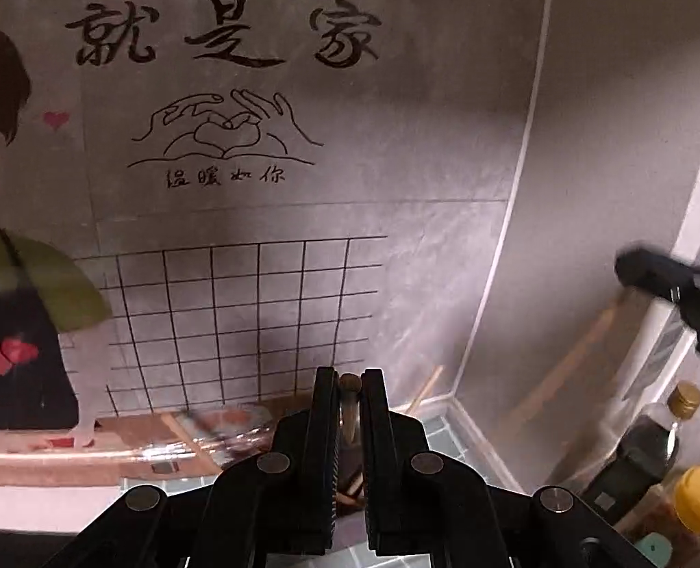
Which lies at a shorter distance from the camera: the spot at column 547, row 498 or the spot at column 635, row 50? Format: JSON
Answer: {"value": "spot at column 547, row 498"}
Which lies at a shorter distance from the camera: the spot at column 388, row 491 or the spot at column 394, row 137? Format: JSON
Answer: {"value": "spot at column 388, row 491"}
Which lies at a shorter distance from the camera: the spot at column 226, row 300 or the spot at column 42, row 113? Format: JSON
Answer: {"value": "spot at column 42, row 113"}
